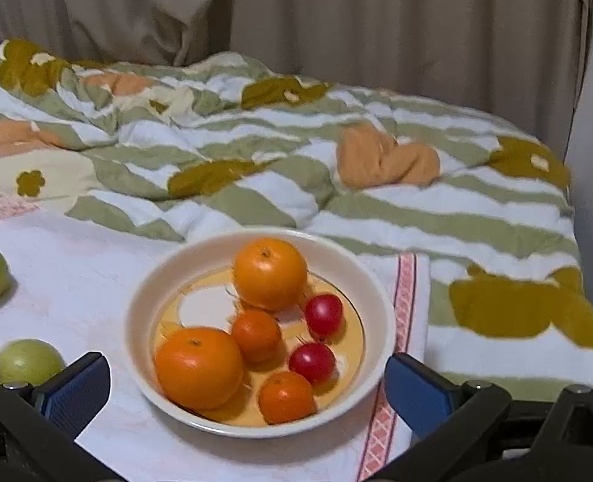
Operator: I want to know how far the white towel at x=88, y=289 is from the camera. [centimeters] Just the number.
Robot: 38.9
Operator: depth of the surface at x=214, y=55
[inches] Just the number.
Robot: 54.7
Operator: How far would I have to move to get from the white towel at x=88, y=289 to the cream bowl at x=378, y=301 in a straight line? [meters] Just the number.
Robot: 0.254
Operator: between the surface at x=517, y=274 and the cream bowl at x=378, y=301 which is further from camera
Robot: surface at x=517, y=274
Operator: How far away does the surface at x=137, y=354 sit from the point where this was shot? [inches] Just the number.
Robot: 12.1
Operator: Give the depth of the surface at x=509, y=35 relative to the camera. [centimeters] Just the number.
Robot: 118.9
